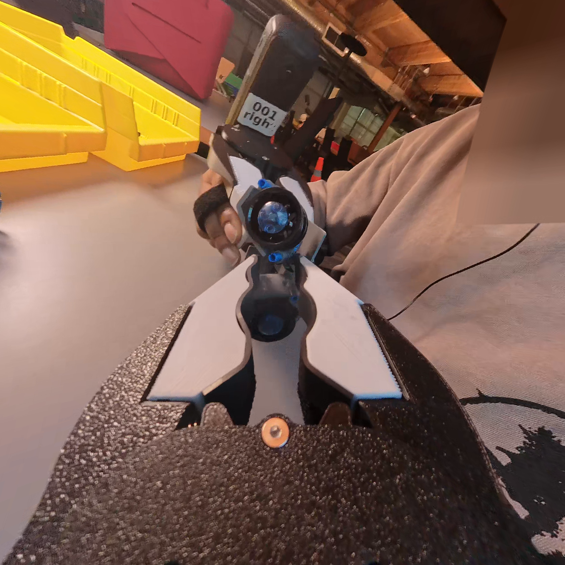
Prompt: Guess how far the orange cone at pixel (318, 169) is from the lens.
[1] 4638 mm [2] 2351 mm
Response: [2]

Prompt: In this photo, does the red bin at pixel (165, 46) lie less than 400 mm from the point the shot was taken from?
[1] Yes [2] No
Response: [2]

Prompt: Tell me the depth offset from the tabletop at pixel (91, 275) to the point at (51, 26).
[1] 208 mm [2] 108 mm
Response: [1]

